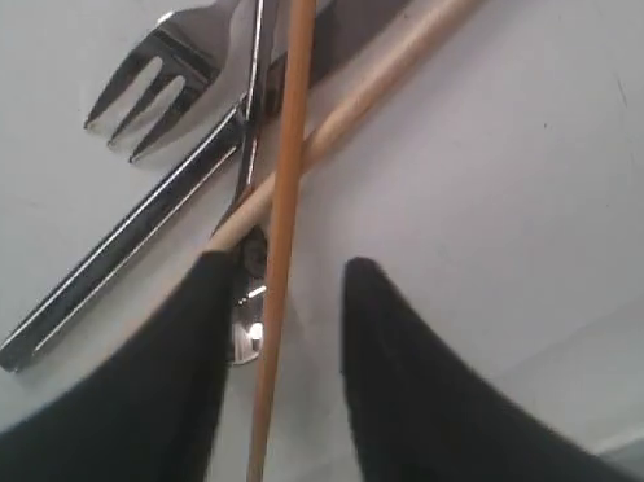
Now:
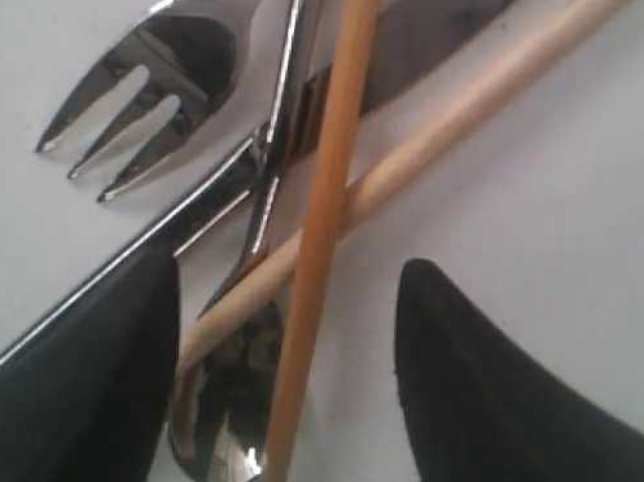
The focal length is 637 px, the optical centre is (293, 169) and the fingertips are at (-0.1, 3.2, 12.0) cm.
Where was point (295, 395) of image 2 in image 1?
[279, 303]
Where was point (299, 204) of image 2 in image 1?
[273, 151]
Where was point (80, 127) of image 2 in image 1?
[115, 107]
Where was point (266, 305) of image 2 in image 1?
[254, 226]
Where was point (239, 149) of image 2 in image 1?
[227, 116]
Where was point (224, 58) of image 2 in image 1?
[213, 50]
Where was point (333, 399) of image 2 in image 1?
[309, 299]
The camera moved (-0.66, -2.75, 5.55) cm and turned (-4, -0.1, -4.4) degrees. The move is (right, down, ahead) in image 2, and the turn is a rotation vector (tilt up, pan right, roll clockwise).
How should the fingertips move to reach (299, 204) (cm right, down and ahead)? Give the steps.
Match in image 1: (273, 151)
Lens distortion: small
Without the rotation = (273, 151) rotated by (4, 0.1, 4.4) degrees = (277, 105)
Shift in y = 105 − 204 = -99 px
Pixels from centre = 105 − 169 = -64 px
Depth = (focal length × move down − pixels from centre × move ahead) ÷ shift = (637 × (-2.75) − (-64) × 5.55) ÷ (-99) = (-1751.75 − (-355.2)) ÷ (-99) = -1396.55 ÷ (-99) = 14.1 cm
Right of the camera = (x − centre x) × depth ÷ focal length = (299 − 293) × 14.1 ÷ 637 = 0.1 cm
Down from the camera = (y − centre y) × depth ÷ focal length = (204 − 169) × 14.1 ÷ 637 = 0.8 cm
Offset = (right, down, depth) − fingertips = (0.1, 0.8, 14.1) − (-0.1, 3.2, 12.0) = (0.2, -2.4, 2.1) cm
Between the fingers? no
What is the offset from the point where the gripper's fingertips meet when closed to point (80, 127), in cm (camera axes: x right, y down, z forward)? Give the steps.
Match in image 1: (115, 107)
Lens distortion: small
Without the rotation = (115, 107) rotated by (4, 0.1, 4.4) degrees = (121, 48)
Shift in y = 48 − 127 = -79 px
Pixels from centre = 48 − 169 = -121 px
Depth = (focal length × move down − pixels from centre × move ahead) ÷ shift = (637 × (-2.75) − (-121) × 5.55) ÷ (-79) = (-1751.75 − (-671.55)) ÷ (-79) = -1080.2 ÷ (-79) = 13.7 cm
Right of the camera = (x − centre x) × depth ÷ focal length = (80 − 293) × 13.7 ÷ 637 = -4.6 cm
Down from the camera = (y − centre y) × depth ÷ focal length = (127 − 169) × 13.7 ÷ 637 = -0.9 cm
Offset = (right, down, depth) − fingertips = (-4.6, -0.9, 13.7) − (-0.1, 3.2, 12.0) = (-4.5, -4.1, 1.7) cm
Between the fingers? no
